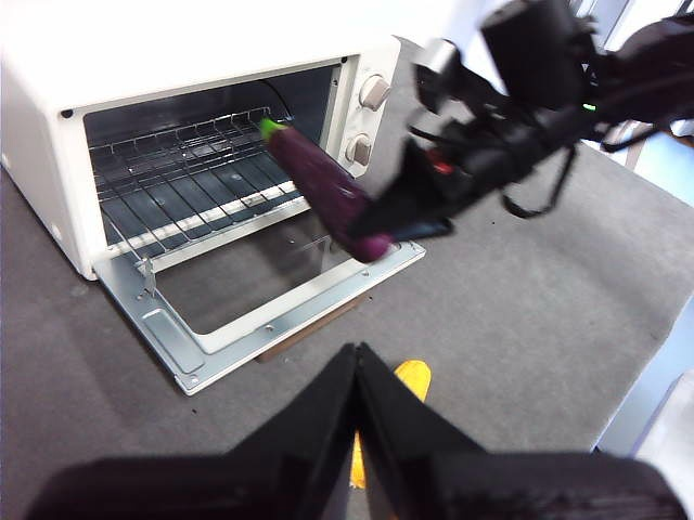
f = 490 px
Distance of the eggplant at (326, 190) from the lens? ~397 millimetres
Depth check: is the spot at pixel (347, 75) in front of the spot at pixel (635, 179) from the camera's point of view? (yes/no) yes
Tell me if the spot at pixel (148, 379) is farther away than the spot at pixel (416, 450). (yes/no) yes
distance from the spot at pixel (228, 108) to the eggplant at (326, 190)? ~342 millimetres
